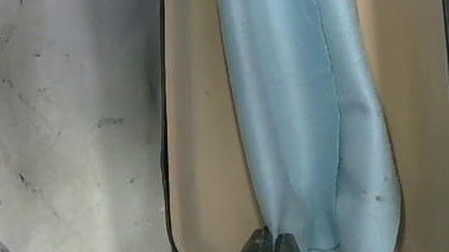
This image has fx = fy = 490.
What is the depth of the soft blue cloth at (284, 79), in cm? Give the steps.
True size ≈ 4.3 cm
Endpoints: (232, 91), (367, 62)
Size in pixels = √((367 - 232)² + (91 - 62)²) = 138 px
Depth = focal length × true size / size in pixels = 490 × 4.3 / 138 = 15.3 cm
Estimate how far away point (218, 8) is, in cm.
15.6
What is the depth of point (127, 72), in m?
0.17
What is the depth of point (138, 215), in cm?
16.9
